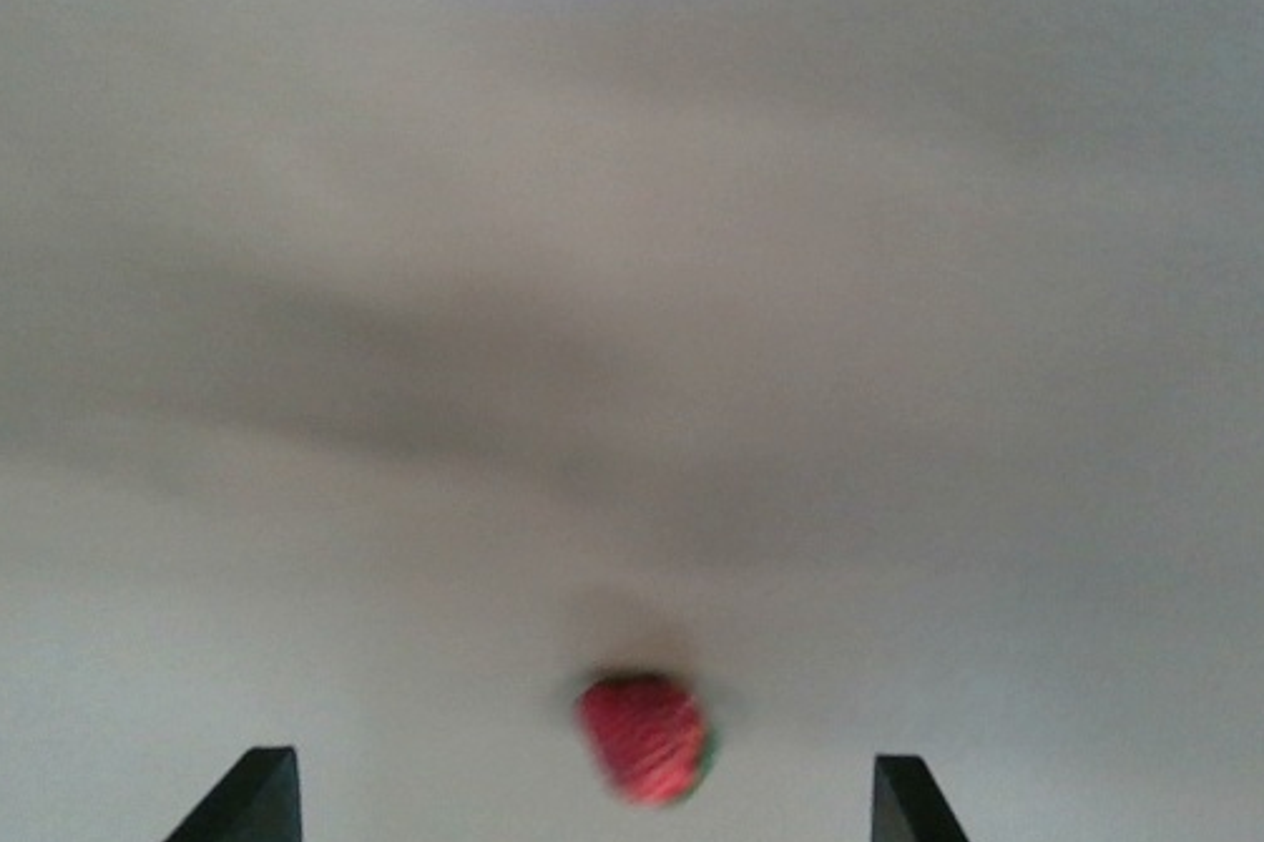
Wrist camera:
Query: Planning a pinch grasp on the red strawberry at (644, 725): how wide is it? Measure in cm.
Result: 3.1 cm
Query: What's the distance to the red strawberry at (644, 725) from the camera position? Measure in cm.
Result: 25.5 cm
